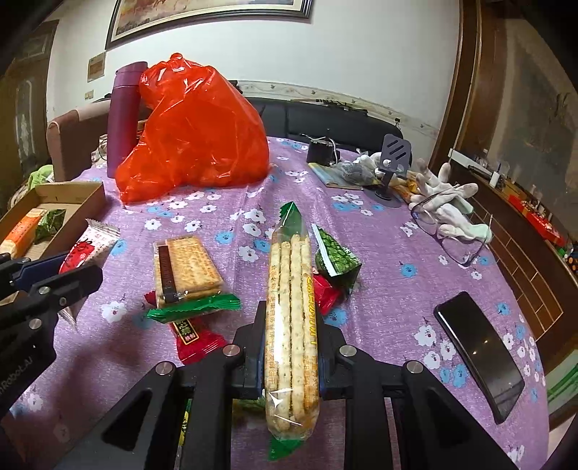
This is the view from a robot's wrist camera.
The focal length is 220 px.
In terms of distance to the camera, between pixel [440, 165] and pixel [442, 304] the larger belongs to pixel [440, 165].
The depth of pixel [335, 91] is 4 feet.
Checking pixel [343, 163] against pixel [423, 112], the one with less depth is pixel [343, 163].
